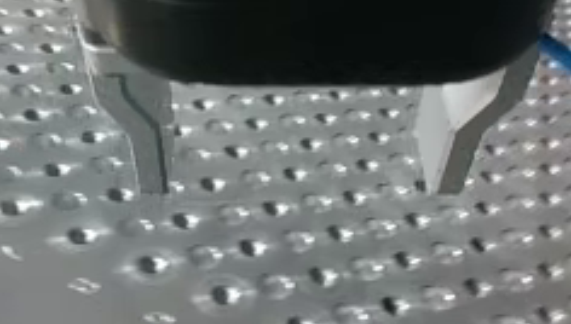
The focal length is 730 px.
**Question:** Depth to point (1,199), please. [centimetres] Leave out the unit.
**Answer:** 18.8

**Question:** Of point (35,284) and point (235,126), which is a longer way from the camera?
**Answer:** point (235,126)

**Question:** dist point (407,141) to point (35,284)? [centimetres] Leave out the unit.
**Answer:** 14.4

